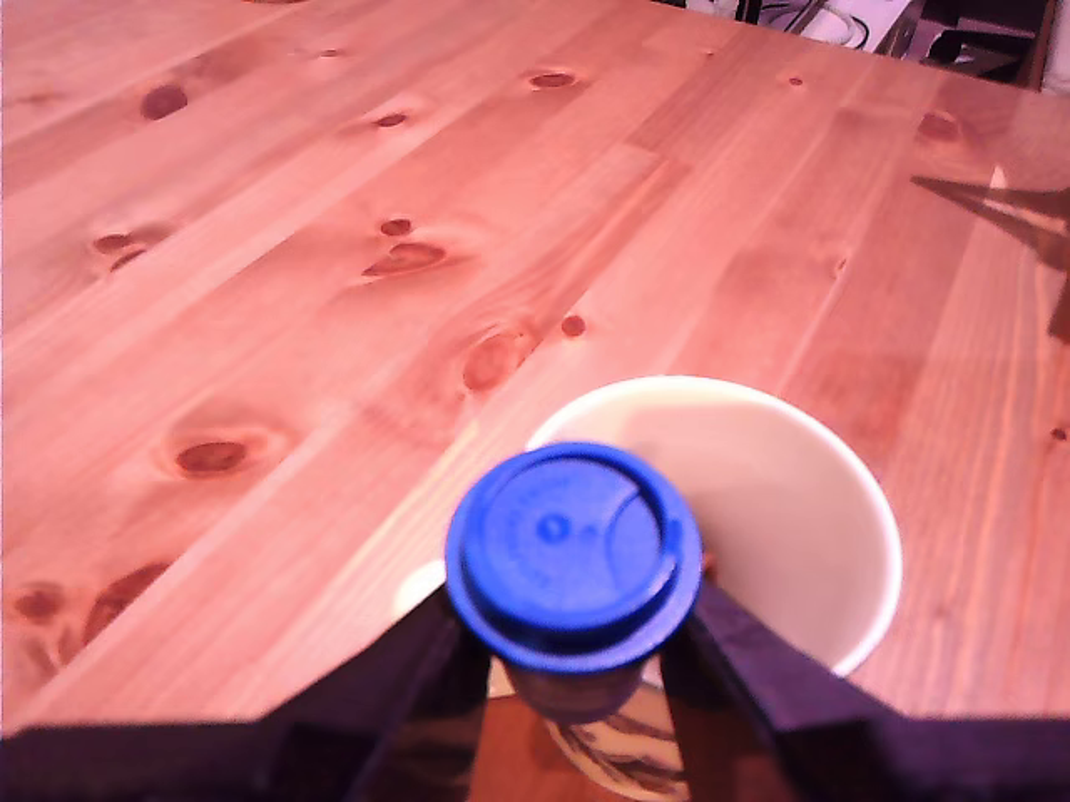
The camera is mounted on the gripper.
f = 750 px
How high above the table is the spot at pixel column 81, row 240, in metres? 0.000m
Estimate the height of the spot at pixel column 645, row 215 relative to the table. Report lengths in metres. 0.000m
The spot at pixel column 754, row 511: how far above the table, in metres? 0.048m
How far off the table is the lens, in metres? 0.216m
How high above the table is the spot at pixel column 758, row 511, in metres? 0.049m
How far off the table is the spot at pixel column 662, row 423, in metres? 0.069m
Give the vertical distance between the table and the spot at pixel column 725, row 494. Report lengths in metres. 0.047m
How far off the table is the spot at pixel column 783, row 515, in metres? 0.054m
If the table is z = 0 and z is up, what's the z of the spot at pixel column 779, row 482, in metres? 0.062m
